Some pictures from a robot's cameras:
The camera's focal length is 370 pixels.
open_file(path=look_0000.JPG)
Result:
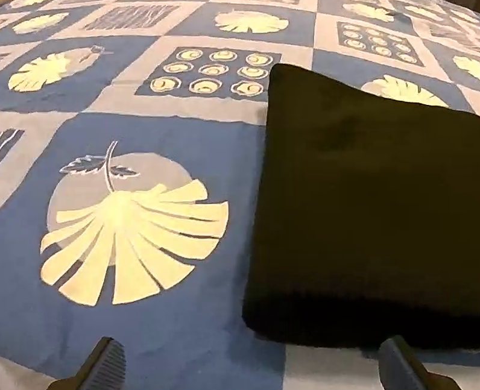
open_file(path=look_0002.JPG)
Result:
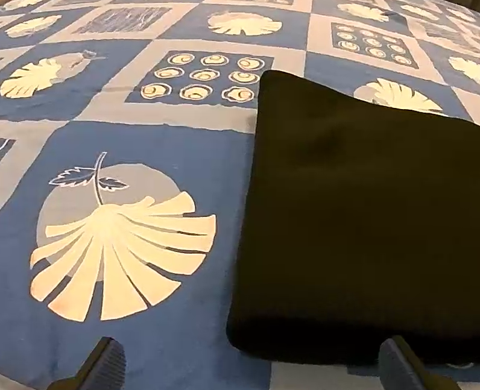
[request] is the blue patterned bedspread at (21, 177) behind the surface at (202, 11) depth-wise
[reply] No.
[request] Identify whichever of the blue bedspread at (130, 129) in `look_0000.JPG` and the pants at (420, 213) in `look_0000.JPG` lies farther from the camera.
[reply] The blue bedspread.
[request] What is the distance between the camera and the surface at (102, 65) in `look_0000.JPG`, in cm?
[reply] 41cm.
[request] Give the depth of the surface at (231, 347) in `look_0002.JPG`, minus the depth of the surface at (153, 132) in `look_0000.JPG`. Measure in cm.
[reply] -13cm.
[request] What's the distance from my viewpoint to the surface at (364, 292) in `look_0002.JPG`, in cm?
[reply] 16cm.
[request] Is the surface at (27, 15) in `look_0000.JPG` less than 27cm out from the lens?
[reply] No.
